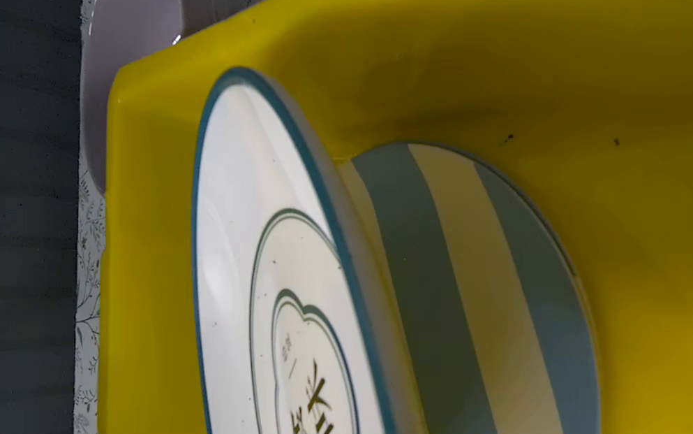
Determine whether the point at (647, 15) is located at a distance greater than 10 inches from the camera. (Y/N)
N
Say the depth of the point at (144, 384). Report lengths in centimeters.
25.2 centimeters
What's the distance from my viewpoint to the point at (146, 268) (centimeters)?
25.4 centimeters
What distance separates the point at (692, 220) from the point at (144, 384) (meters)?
0.254 meters
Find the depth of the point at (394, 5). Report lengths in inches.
4.9 inches
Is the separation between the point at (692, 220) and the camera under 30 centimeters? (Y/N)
Y
